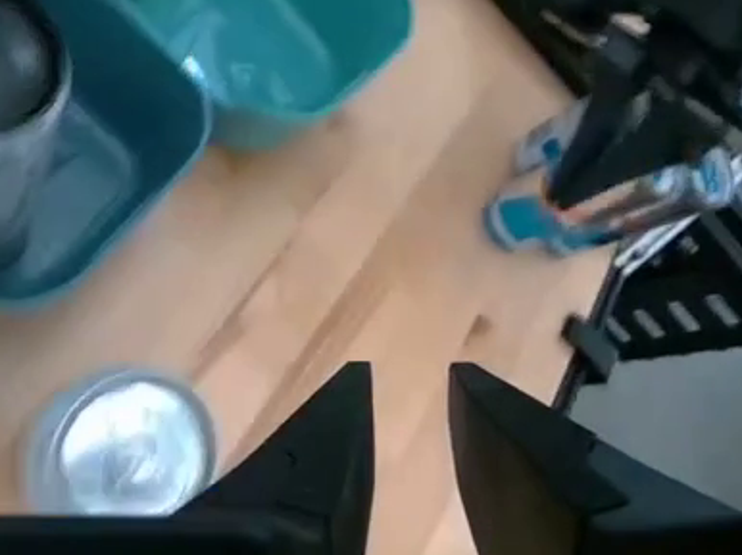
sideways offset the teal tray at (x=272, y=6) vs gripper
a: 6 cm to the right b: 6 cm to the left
b: 6 cm to the left
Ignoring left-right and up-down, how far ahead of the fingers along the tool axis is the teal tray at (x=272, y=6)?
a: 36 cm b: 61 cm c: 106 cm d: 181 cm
a: 36 cm
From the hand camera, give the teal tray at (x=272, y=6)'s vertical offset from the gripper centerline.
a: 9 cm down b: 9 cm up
b: 9 cm up
